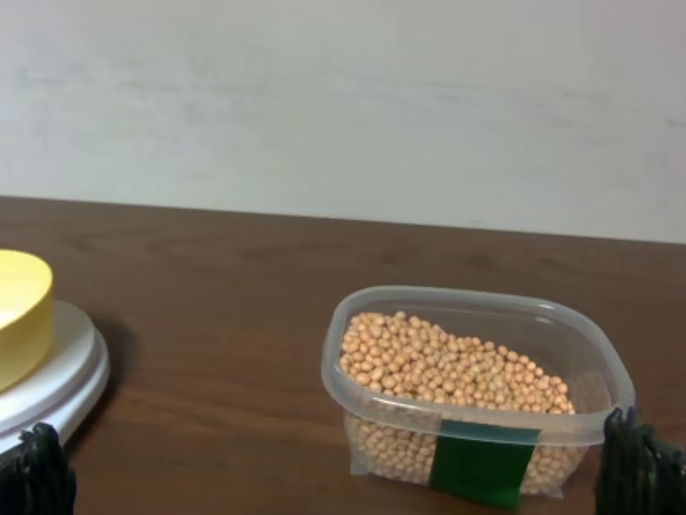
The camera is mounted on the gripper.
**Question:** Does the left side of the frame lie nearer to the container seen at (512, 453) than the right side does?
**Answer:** no

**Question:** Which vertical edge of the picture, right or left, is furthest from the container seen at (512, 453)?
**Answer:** left

